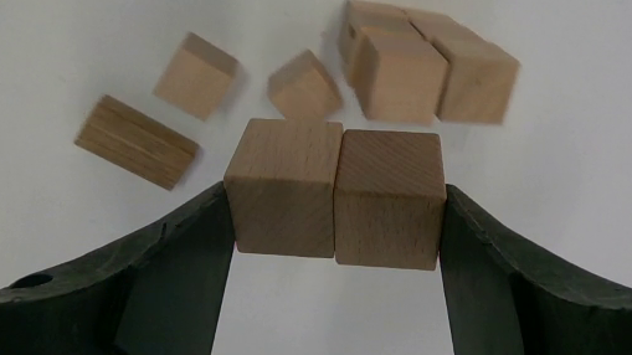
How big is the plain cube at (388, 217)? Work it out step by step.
Real size ≈ 3.9 cm
Edge pixels: (385, 265), (394, 132)
Size in pixels = √((394 - 385)² + (265 - 132)²) = 133 px
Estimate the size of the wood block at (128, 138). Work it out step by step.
Real size ≈ 5.9 cm
Edge pixels: (87, 118), (187, 168)
Size in pixels = √((187 - 87)² + (168 - 118)²) = 112 px
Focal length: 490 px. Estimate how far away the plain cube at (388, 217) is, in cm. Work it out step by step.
Depth = focal length × real size / size in pixels = 490 × 3.9 / 133 = 14.4 cm
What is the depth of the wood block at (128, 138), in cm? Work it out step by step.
Depth = focal length × real size / size in pixels = 490 × 5.9 / 112 = 25.8 cm
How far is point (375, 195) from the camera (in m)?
0.127
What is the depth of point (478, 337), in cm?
9.6
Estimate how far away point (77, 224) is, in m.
0.306
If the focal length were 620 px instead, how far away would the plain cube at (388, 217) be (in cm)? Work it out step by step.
Depth = focal length × real size / size in pixels = 620 × 3.9 / 133 = 18.2 cm
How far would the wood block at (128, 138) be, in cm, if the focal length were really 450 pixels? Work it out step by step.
Depth = focal length × real size / size in pixels = 450 × 5.9 / 112 = 23.7 cm
